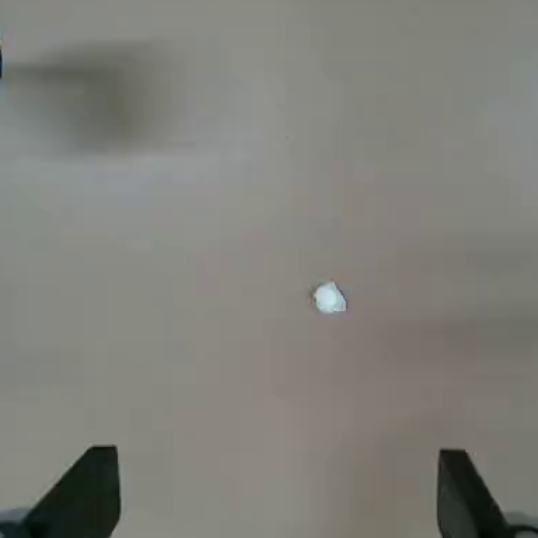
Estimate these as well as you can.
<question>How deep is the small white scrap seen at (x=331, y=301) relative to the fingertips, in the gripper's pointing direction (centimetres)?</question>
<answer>Roughly 45 centimetres ahead of the tips.</answer>
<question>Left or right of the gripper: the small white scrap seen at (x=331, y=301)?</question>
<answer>That's right.</answer>
